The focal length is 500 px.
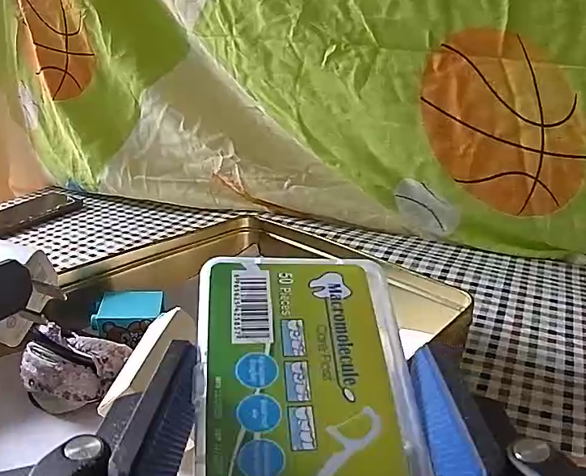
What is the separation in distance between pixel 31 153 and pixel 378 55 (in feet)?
1.623

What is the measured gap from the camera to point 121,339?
0.890 ft

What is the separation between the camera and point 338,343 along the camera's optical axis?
11.6 cm

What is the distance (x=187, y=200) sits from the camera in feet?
1.805

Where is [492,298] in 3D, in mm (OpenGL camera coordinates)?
(157, -49, -369)

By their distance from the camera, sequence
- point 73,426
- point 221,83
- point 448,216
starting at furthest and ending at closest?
point 221,83, point 448,216, point 73,426

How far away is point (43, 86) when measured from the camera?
1.771 feet

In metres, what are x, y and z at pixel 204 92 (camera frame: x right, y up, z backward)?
(-0.093, 0.152, -0.500)

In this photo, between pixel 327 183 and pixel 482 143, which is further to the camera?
pixel 327 183

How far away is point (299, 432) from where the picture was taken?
3.93 inches

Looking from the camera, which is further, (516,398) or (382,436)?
(516,398)

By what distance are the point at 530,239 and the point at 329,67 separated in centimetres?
24.1

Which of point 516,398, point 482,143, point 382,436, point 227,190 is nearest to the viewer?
point 382,436

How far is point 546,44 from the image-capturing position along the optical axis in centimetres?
34.6

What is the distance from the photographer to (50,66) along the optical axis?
1.731 feet

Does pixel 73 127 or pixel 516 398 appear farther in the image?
pixel 73 127

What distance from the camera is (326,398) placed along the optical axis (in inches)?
4.16

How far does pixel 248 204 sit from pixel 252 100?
11.4cm

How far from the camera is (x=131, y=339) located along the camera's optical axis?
27.3 centimetres

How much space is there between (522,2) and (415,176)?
18.3 centimetres

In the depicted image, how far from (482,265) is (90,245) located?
36.8 centimetres

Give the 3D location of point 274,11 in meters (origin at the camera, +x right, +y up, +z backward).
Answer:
(-0.018, 0.207, -0.422)

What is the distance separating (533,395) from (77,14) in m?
0.584
